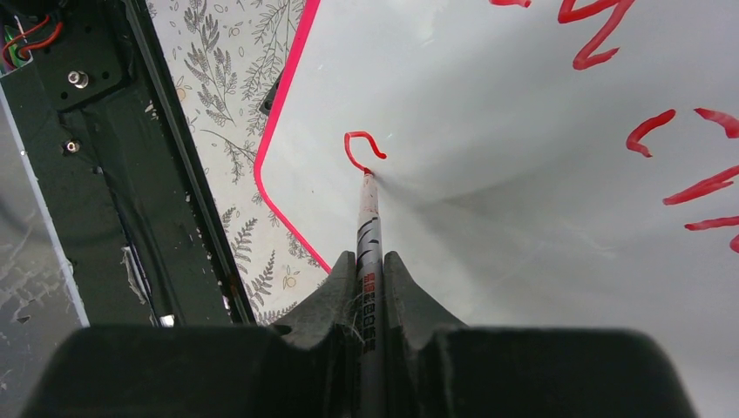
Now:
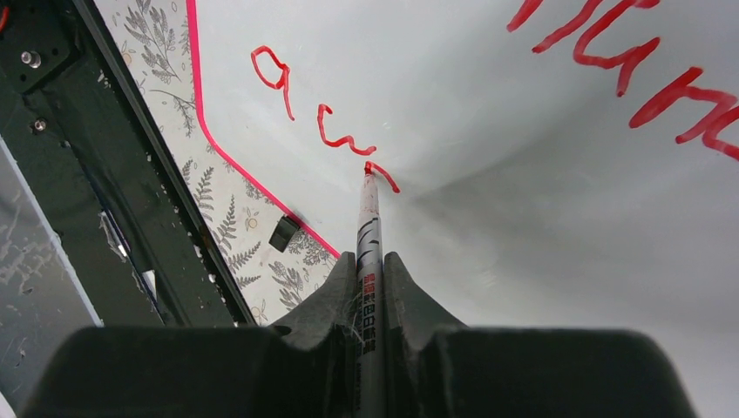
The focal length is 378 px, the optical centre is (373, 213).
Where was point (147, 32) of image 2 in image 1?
[208, 71]
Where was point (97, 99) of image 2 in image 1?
[140, 129]
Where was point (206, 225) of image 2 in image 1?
[240, 276]
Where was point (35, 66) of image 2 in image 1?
[80, 86]
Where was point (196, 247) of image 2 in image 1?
[225, 298]
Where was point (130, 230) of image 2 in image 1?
[154, 270]
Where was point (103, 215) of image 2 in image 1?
[126, 250]
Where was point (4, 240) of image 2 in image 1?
[6, 260]
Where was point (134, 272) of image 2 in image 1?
[152, 315]
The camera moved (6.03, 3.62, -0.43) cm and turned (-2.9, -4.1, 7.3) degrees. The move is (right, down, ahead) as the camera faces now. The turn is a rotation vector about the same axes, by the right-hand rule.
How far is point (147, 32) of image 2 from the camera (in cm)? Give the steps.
Same point in image 1: (208, 71)
Lens distortion: small
Without the rotation = (208, 71) rotated by (2.9, 4.1, -7.3) degrees = (219, 74)
Disparity in x = 219 - 147 = 72 px
Pixels from centre = 219 - 373 = -154 px
Depth = (focal length * move right - pixels from centre * move ahead) / disparity = (378 * 6.03 - (-154) * (-0.43)) / 72 = (2279.34 - 66.22) / 72 = 2213.12 / 72 = 30.7 cm
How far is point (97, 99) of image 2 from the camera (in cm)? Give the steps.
Same point in image 1: (140, 129)
Lens distortion: small
Without the rotation = (140, 129) rotated by (2.9, 4.1, -7.3) degrees = (164, 140)
Disparity in x = 164 - 97 = 67 px
Pixels from centre = 164 - 373 = -209 px
Depth = (focal length * move right - pixels from centre * move ahead) / disparity = (378 * 6.03 - (-209) * (-0.43)) / 67 = (2279.34 - 89.87) / 67 = 2189.47 / 67 = 32.7 cm
